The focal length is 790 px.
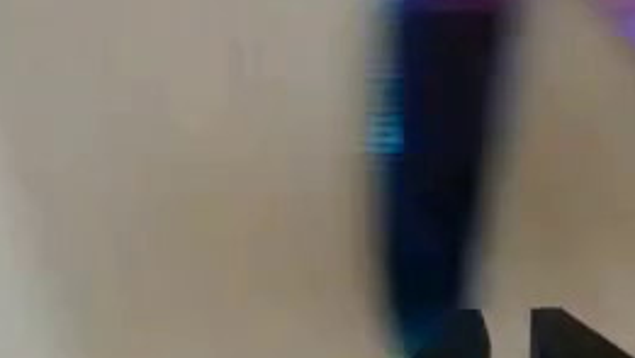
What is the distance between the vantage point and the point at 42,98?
5.22 inches

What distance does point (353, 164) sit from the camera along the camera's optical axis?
128 mm

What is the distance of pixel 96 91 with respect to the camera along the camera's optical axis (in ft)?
0.43

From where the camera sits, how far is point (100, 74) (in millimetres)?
131

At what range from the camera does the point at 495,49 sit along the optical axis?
12.3cm

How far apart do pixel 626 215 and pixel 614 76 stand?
0.075ft

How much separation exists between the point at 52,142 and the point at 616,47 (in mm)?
91

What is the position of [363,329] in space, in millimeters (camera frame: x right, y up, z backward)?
(8, -25, -132)

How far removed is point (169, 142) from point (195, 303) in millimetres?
27

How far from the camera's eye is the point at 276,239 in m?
0.13

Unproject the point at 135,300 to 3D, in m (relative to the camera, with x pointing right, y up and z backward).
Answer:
(-0.029, -0.020, -0.136)

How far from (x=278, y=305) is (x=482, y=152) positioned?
0.04m

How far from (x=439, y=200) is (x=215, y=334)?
44 mm

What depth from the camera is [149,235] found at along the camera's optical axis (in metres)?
0.13

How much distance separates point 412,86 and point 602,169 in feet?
0.11

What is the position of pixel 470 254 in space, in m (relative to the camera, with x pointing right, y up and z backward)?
(0.025, -0.012, -0.128)

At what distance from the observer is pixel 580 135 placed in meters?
0.12

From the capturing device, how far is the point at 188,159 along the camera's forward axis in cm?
13.1
